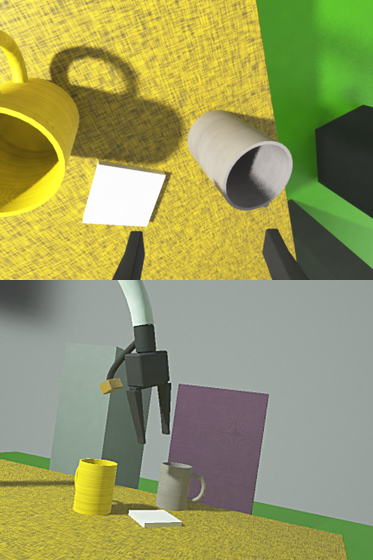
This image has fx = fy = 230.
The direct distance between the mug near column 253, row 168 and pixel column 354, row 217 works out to 249 centimeters.
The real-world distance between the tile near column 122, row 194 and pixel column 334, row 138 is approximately 149 centimeters.
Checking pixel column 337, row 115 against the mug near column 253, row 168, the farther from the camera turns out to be pixel column 337, row 115.
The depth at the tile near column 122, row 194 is 26 centimeters.
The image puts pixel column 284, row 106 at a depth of 137 centimeters.
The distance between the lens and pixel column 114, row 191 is 26 centimeters.
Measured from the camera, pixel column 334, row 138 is 139 centimeters away.
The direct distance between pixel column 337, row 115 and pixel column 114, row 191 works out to 170 centimeters.
